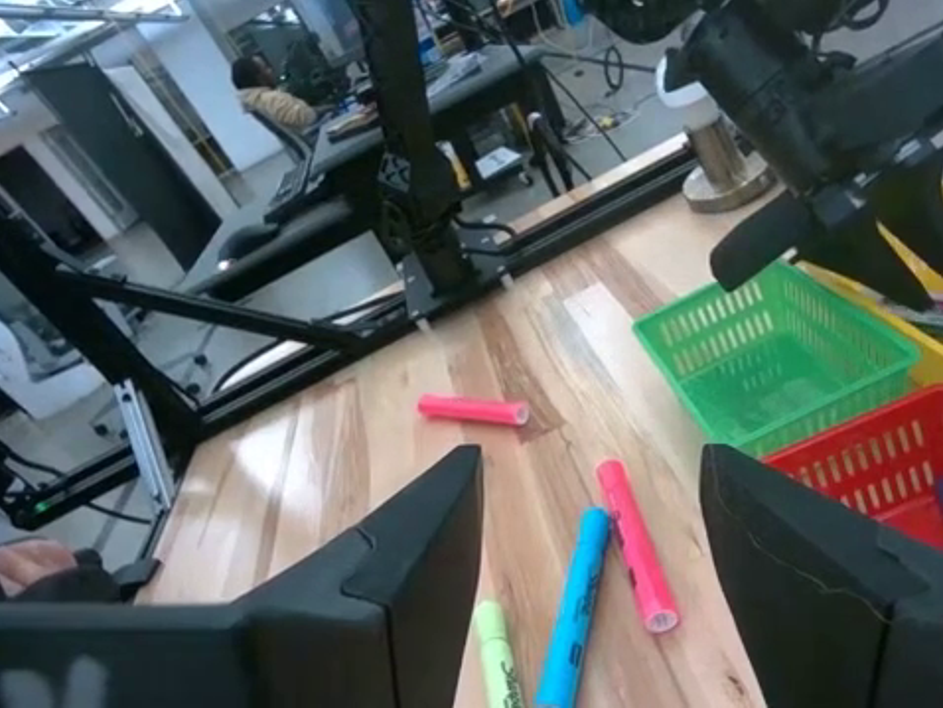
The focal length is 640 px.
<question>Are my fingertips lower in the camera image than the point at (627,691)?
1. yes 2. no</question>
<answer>2</answer>
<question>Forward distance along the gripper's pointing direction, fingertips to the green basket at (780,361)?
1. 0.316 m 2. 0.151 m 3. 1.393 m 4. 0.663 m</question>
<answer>1</answer>
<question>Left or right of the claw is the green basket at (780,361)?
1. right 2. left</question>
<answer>1</answer>
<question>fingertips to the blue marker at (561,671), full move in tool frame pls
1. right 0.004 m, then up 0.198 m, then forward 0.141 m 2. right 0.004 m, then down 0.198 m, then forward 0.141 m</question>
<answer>2</answer>
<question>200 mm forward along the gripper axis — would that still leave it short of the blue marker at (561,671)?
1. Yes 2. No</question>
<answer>2</answer>
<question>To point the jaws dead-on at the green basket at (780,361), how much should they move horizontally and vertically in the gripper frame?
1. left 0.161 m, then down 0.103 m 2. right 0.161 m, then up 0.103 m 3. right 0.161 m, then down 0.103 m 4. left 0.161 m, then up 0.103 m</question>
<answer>3</answer>
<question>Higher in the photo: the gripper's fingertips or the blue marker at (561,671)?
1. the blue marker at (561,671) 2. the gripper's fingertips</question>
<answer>2</answer>
